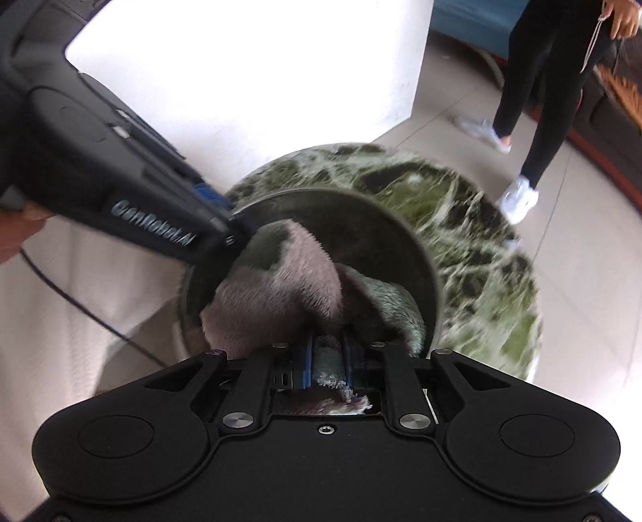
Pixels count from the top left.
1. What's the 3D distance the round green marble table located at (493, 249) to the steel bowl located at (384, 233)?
Approximately 14.3 centimeters.
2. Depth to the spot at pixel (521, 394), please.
Approximately 5.7 centimeters.
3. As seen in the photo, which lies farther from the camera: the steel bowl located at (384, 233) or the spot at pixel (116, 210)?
The steel bowl located at (384, 233).
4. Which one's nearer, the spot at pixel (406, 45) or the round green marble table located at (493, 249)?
The round green marble table located at (493, 249).
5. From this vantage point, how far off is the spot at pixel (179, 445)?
Approximately 4.4 centimeters.
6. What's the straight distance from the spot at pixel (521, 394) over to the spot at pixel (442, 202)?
Approximately 22.0 centimeters.
